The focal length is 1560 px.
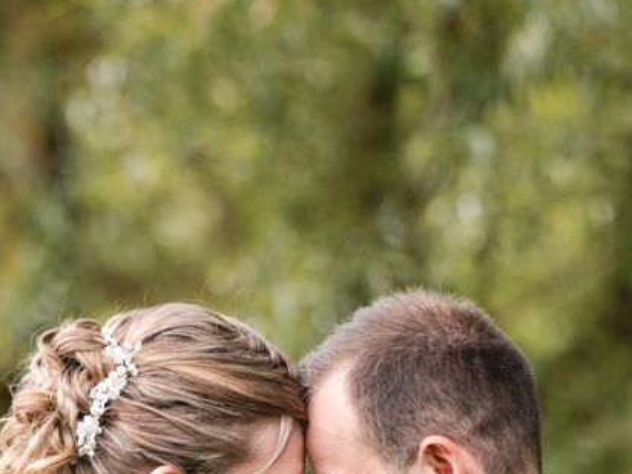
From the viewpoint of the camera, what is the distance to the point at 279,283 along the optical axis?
5.55 m

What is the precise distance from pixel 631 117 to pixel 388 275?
81.9 inches

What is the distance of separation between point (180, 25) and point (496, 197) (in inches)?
54.6

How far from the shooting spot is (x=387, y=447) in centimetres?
306

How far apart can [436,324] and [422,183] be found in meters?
2.68

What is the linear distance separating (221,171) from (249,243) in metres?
0.49

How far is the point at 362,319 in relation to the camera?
3220 millimetres

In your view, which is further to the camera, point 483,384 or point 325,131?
point 325,131

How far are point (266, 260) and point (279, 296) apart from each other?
1.32ft

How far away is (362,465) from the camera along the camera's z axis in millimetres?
3098

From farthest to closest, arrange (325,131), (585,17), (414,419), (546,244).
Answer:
(546,244)
(325,131)
(585,17)
(414,419)

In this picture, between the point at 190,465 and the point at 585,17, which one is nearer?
the point at 190,465

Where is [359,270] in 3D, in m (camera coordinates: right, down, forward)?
(0.16, 0.12, 5.54)

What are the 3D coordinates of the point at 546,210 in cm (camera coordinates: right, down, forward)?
(102, -12, 693)

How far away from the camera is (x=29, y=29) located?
716 centimetres

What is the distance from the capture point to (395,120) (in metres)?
6.09

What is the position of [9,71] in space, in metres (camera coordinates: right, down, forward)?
(-1.45, -0.79, 7.37)

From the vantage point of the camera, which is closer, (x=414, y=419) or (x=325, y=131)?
(x=414, y=419)

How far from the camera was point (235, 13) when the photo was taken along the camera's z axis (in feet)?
17.0

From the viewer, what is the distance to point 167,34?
5485mm

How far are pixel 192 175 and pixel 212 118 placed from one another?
5.71 ft

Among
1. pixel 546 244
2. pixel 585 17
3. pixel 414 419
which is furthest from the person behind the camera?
pixel 546 244

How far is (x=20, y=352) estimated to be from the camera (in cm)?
655
